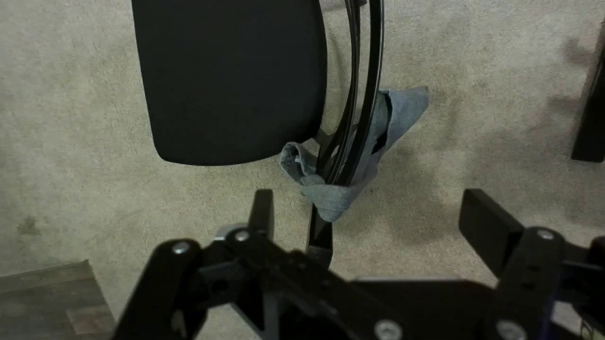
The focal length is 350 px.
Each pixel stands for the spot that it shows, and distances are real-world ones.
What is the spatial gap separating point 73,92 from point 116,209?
540 mm

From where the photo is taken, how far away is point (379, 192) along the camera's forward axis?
124.8 cm

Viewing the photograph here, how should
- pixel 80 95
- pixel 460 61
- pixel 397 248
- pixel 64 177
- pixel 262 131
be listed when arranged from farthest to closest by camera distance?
pixel 64 177 > pixel 80 95 > pixel 397 248 > pixel 460 61 > pixel 262 131

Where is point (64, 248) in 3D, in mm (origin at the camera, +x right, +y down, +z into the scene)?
(-1192, 384, 1721)

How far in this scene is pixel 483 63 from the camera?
41.47 inches

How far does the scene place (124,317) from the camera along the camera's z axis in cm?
8.1

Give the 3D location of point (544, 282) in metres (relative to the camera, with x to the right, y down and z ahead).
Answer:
(0.059, 0.028, 0.086)

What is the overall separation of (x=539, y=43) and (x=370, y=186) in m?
0.66

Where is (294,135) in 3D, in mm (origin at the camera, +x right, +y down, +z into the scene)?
(-24, -80, 775)

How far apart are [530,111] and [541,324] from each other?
3.914ft

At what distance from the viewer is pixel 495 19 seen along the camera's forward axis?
1.01 m

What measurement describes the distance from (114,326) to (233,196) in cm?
102.6

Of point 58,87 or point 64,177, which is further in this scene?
point 64,177

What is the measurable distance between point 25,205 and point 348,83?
1699 millimetres

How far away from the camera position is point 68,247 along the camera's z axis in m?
1.71

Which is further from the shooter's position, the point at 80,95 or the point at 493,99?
the point at 80,95

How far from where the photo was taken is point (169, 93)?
81.1cm

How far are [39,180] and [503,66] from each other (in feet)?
6.55

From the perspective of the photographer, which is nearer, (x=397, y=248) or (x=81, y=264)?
(x=397, y=248)

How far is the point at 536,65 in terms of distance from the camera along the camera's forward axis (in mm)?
1018

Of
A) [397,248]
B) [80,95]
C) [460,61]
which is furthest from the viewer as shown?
[80,95]

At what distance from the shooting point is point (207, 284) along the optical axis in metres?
0.11

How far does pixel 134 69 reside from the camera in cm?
138.5
